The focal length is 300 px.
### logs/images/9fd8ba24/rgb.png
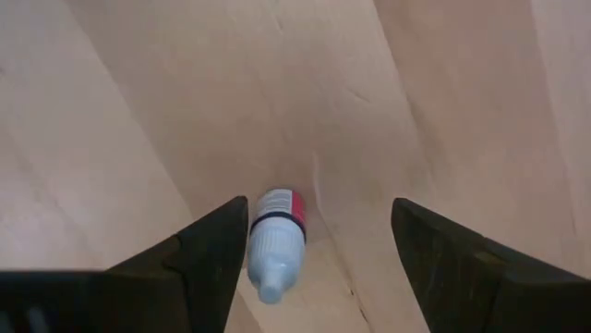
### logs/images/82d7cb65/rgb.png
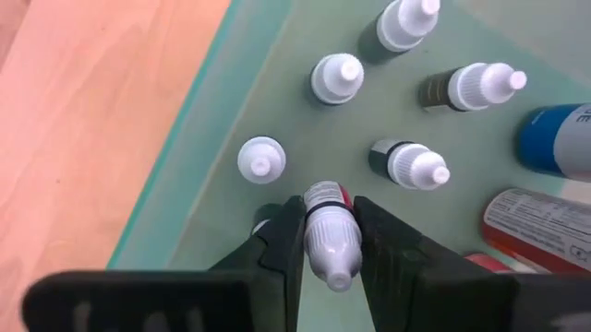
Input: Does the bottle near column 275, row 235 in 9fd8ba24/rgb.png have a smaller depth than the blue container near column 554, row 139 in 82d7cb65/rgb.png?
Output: yes
